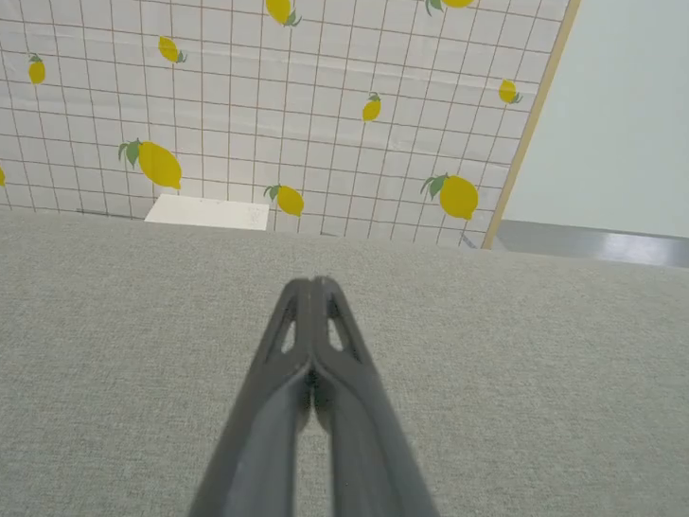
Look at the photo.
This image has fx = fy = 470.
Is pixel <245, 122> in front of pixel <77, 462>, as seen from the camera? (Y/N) N
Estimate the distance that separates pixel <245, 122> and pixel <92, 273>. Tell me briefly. Looks like 0.576 meters.
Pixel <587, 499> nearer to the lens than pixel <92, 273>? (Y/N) Y
